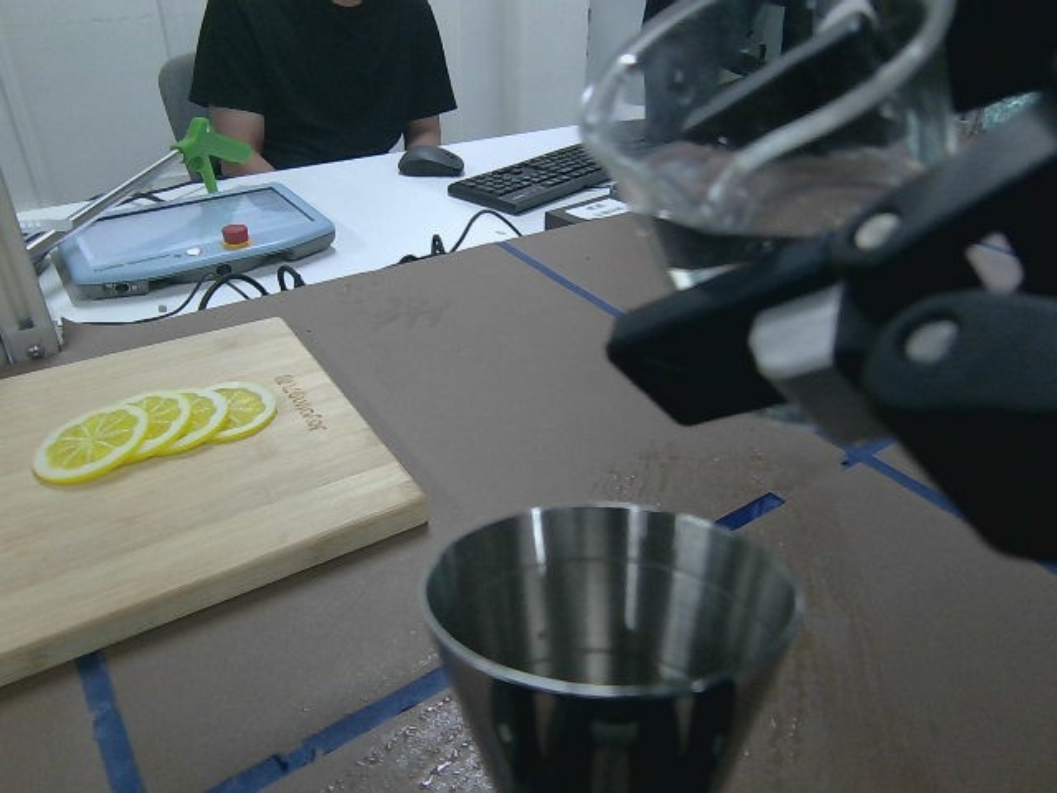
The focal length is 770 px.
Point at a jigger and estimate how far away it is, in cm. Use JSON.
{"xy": [615, 636], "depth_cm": 14.1}
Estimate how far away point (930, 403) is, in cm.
6.8
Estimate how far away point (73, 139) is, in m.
2.126
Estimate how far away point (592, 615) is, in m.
0.141
